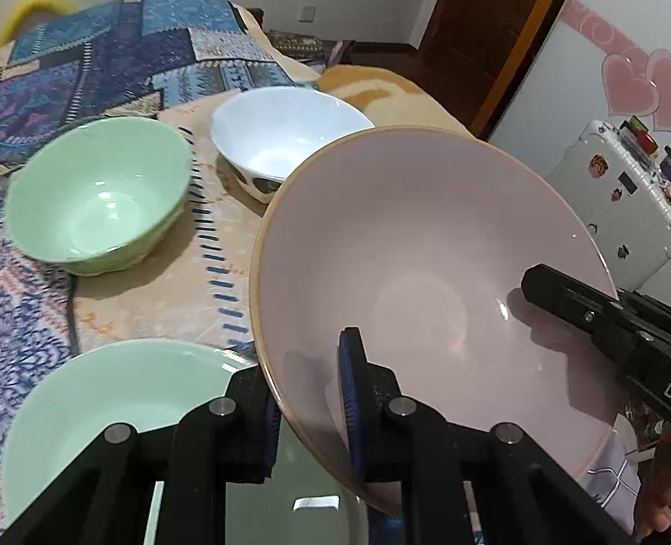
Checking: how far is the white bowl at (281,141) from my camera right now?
Estimated at 31.3 centimetres.

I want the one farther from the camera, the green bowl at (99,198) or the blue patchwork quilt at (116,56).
My answer is the blue patchwork quilt.

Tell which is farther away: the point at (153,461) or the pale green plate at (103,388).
The pale green plate at (103,388).

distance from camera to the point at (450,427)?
Approximately 7.6 centimetres.

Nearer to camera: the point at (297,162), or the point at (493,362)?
I'd say the point at (493,362).

